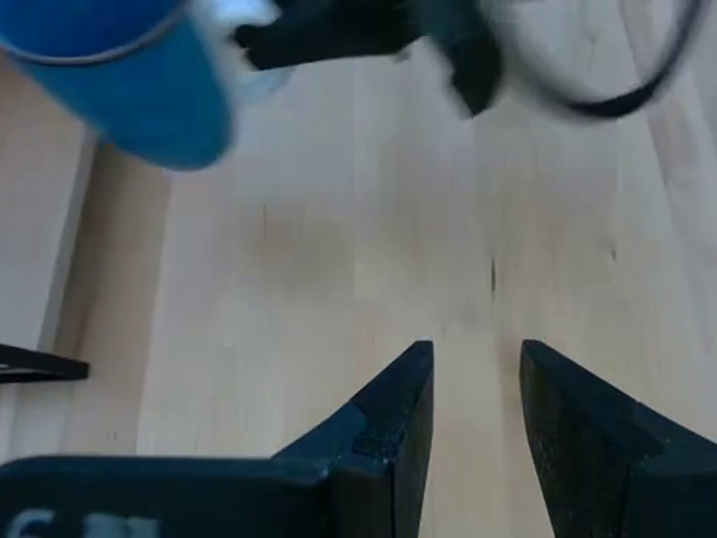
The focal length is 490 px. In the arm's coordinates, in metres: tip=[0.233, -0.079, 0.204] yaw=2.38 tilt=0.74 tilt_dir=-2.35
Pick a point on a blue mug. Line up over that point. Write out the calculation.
Blue mug: at (114, 75)
Going straight down, the gripper lands at: (441, 433)
Error right in the image ≈ -0.136 m
Error up in the image ≈ 0.122 m
Image right, in the arm's axes = (cos(yaw), sin(yaw)) = (cos(2.38), sin(2.38)) = (-0.724, 0.690)
Image up, in the arm's axes = (-sin(yaw), cos(yaw)) = (-0.690, -0.724)
Move = error right × image right + error up × image up = -0.136 × (-0.724, 0.690) + 0.122 × (-0.690, -0.724) = (0.014, -0.182) m
New position = tip + move = (0.233, -0.079) + (0.014, -0.182) = (0.247, -0.261) m
Distance to move = √(0.014² + (-0.182)²) = 0.183 m
Lined up before the move (within 0.02 m)? 0.183 ≥ 0.02, so no
